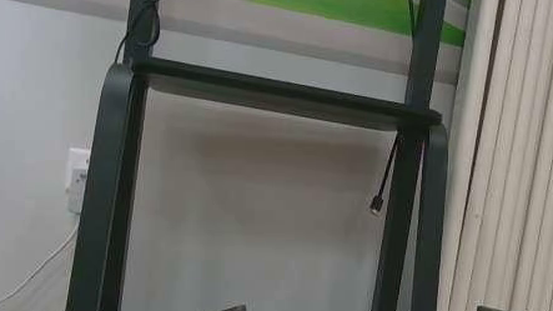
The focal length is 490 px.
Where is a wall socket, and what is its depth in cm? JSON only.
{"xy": [79, 155], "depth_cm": 93.6}
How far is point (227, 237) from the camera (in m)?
1.013
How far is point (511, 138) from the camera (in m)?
0.948
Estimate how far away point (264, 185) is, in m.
1.015
